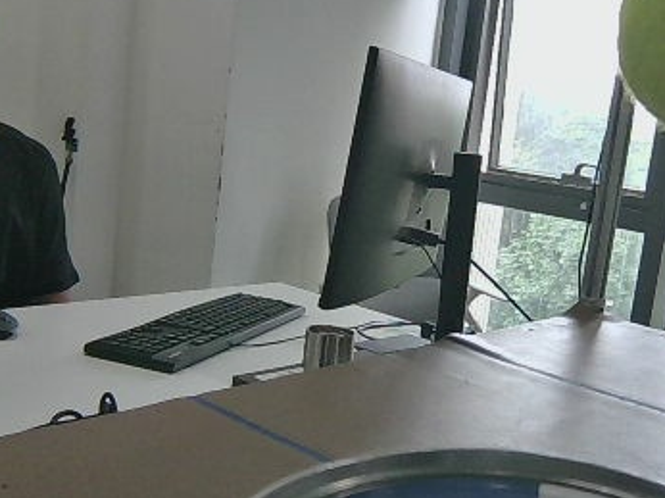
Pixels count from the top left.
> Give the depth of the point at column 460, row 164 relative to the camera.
128.1 cm
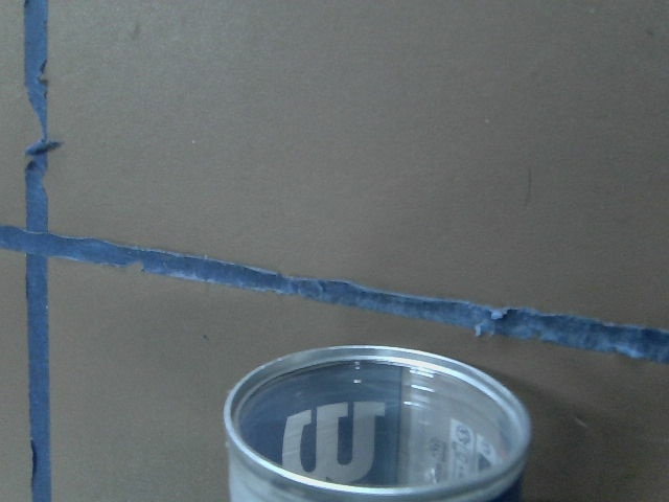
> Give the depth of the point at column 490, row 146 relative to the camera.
14.5 cm
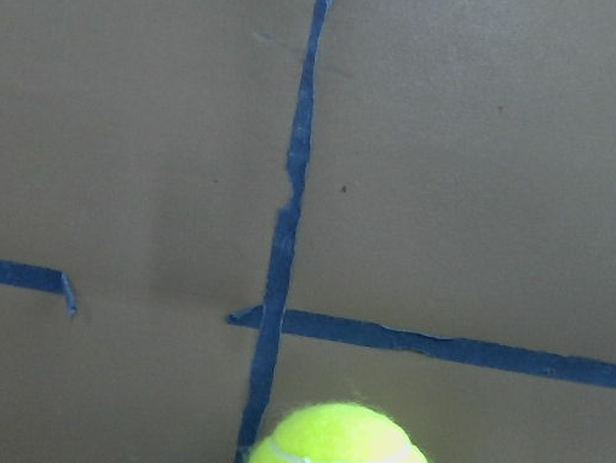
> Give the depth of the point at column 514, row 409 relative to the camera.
22.3 cm
